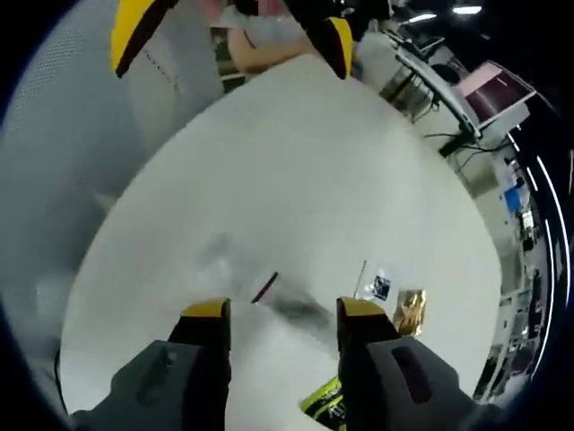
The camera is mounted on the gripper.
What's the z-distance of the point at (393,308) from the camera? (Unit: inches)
I'd estimate 6.6 in.
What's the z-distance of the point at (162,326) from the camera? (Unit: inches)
I'd estimate 4.2 in.
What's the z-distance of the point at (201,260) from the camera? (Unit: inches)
I'd estimate 5.3 in.
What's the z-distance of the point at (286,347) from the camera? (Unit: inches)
I'd estimate 5.1 in.
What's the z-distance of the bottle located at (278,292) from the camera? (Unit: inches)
I'd estimate 5.7 in.
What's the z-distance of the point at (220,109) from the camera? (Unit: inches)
I'd estimate 7.4 in.
